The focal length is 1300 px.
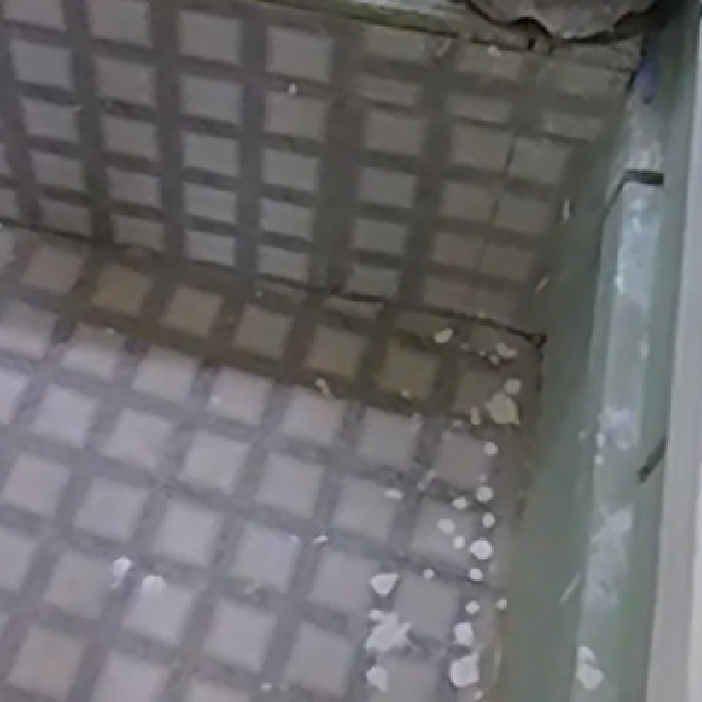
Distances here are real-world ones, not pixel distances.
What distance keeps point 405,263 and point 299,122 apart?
280 mm

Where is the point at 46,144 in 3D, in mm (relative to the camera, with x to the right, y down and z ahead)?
(-382, -260, 1612)

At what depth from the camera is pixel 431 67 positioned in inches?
52.68

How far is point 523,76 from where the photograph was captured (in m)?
1.333

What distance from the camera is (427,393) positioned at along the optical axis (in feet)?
5.567

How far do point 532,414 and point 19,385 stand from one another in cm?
65.9

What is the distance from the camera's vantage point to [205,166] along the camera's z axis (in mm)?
1537

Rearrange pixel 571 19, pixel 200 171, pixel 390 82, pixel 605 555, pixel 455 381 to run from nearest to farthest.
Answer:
pixel 605 555 < pixel 571 19 < pixel 390 82 < pixel 200 171 < pixel 455 381

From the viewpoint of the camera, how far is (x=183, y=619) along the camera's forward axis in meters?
1.524

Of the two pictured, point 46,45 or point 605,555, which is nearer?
point 605,555

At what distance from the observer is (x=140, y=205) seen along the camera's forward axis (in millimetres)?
1682

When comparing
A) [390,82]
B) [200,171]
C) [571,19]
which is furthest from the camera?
[200,171]

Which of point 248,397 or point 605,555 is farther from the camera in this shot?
point 248,397

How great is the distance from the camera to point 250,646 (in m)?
1.517

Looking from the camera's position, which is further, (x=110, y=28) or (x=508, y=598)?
(x=508, y=598)

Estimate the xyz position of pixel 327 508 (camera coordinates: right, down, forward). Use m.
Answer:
(-0.030, 0.194, 1.607)

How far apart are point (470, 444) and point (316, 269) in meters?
0.305

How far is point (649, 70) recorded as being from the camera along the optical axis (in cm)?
128.7

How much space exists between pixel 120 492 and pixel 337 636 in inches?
12.57

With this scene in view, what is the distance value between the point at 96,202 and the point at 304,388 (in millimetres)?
369

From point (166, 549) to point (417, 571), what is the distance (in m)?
0.305

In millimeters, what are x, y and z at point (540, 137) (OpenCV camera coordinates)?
(203, -229, 1404)

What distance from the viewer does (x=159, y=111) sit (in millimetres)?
1478
